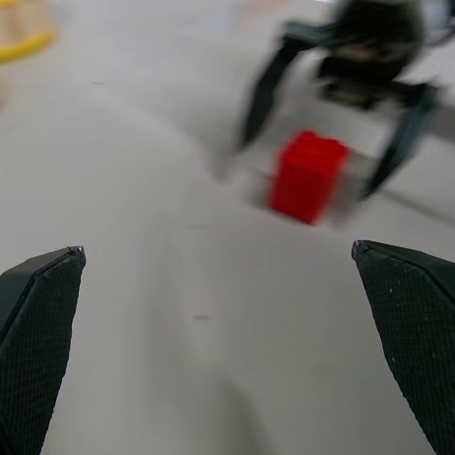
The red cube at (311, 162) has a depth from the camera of 0.221 m.
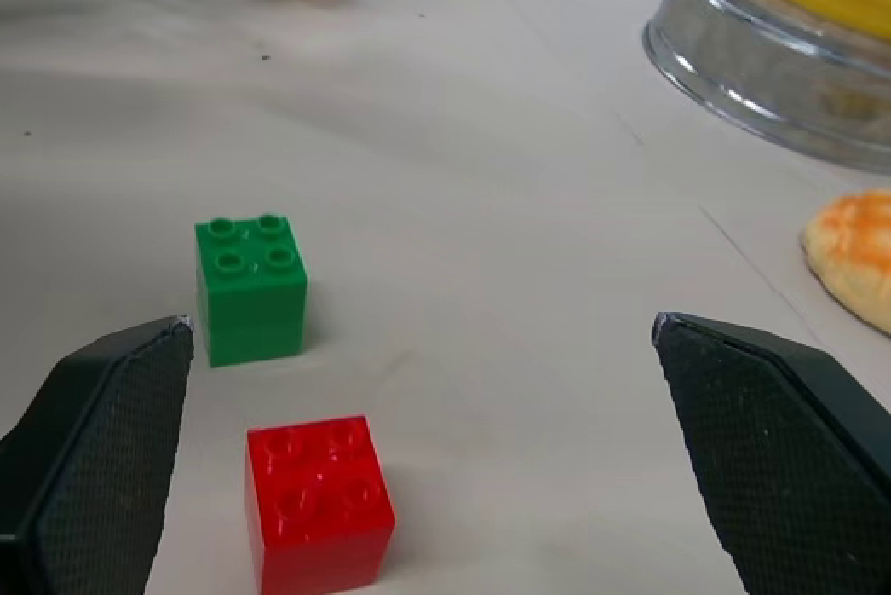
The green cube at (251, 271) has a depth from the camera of 0.207 m.
